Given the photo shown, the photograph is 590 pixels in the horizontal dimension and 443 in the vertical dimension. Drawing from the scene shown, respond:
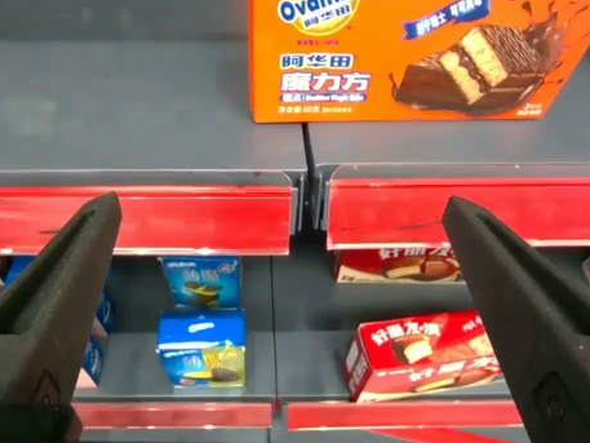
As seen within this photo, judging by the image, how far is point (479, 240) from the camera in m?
0.11

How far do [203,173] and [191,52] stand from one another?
12.8cm

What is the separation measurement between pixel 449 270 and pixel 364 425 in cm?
25.5

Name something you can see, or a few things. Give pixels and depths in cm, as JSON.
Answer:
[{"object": "orange box", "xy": [426, 47], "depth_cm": 22.7}]

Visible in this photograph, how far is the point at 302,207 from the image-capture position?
0.25 m

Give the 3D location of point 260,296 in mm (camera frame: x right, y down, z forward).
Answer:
(-55, 114, 642)

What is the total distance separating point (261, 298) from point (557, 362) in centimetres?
57.5

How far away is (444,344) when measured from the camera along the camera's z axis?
50.4 centimetres

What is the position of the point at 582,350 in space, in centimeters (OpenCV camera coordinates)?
(5.0, 2.2, 7.8)

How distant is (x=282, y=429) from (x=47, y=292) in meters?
0.58

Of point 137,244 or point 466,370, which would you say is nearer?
point 137,244

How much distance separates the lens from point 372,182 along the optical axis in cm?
23.5

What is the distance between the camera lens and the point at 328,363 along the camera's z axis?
590 mm

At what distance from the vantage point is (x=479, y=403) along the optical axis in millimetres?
572

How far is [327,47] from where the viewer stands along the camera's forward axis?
22.1 cm

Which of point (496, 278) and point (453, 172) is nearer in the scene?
point (496, 278)

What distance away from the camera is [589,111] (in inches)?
11.05

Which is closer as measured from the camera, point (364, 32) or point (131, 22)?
point (364, 32)
